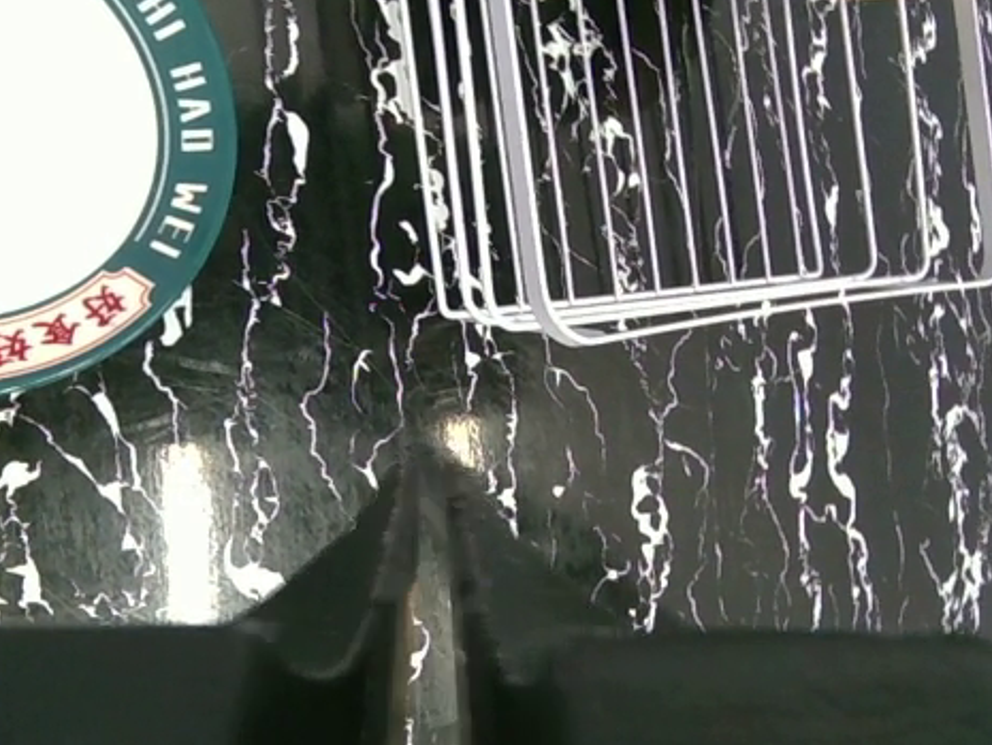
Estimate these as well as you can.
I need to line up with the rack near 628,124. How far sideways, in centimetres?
right 9.9 centimetres
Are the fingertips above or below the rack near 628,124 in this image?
below
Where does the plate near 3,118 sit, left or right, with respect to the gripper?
left
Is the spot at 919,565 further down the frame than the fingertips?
yes
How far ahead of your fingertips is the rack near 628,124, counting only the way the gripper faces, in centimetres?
about 32.2 centimetres
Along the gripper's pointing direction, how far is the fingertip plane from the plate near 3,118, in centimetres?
about 18.0 centimetres
